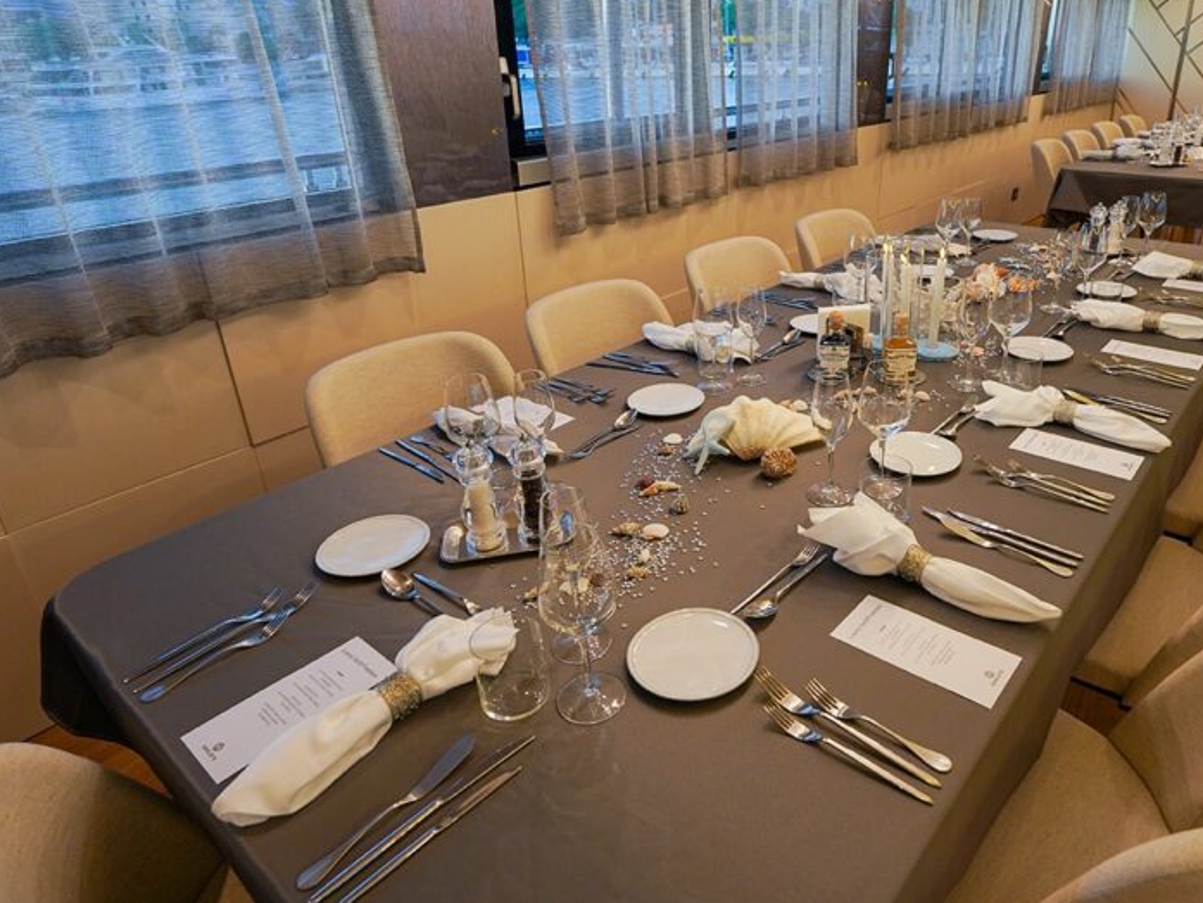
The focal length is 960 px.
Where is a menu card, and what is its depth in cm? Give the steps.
Location: (283, 707)
Edges: (197, 757), (377, 653)
Size in pixels = sqrt((377 - 197)^2 + (757 - 653)^2) = 208 px
True size ≈ 18.0 cm
Depth = focal length * true size / size in pixels = 960 * 18.0 / 208 = 83.1 cm
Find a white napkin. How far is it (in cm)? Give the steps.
Location: (352, 724)
Edges: (221, 819), (508, 613)
Size in pixels = sqrt((508 - 221)^2 + (819 - 613)^2) = 353 px
True size ≈ 27.8 cm
Depth = focal length * true size / size in pixels = 960 * 27.8 / 353 = 75.6 cm
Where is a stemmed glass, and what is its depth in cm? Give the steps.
Location: (579, 601)
Edges: (563, 484), (594, 724)
Size in pixels = sqrt((594 - 563)^2 + (724 - 484)^2) = 242 px
True size ≈ 20.8 cm
Depth = focal length * true size / size in pixels = 960 * 20.8 / 242 = 82.5 cm
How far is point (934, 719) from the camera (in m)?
0.803
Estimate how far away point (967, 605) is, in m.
0.920
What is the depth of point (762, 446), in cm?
119.2
